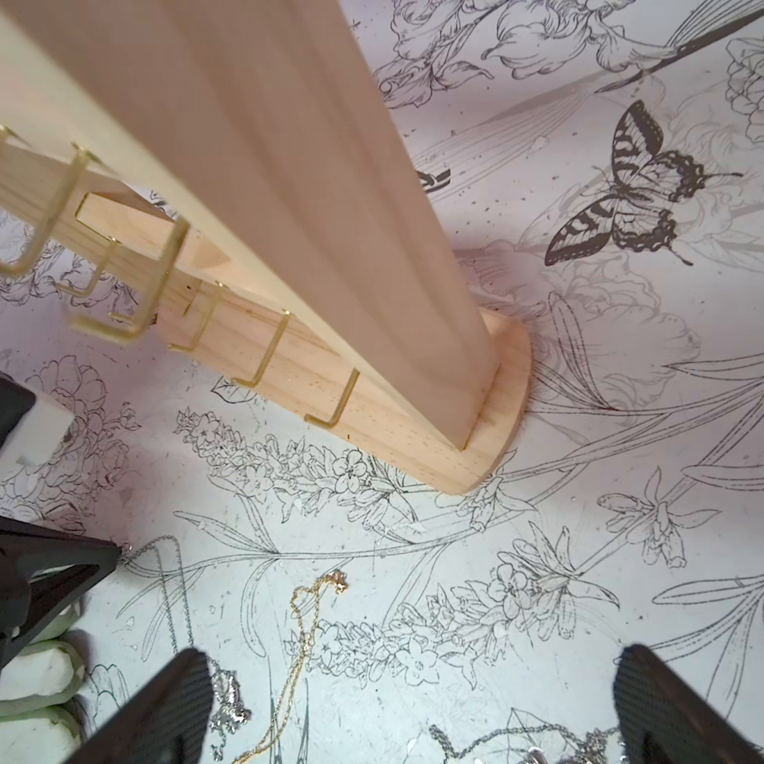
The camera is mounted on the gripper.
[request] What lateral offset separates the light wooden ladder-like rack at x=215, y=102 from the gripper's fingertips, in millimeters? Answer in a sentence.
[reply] The side-to-side move that centers the gripper on the light wooden ladder-like rack at x=215, y=102 is 28mm to the left.
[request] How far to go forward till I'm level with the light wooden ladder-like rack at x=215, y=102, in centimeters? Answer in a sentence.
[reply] Projected onto the approach axis, the distance from the fingertips to the light wooden ladder-like rack at x=215, y=102 comes to 1.4cm.
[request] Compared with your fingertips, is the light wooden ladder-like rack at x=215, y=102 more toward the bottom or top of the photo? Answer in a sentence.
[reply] The light wooden ladder-like rack at x=215, y=102 is closer to the top edge than the fingertips.
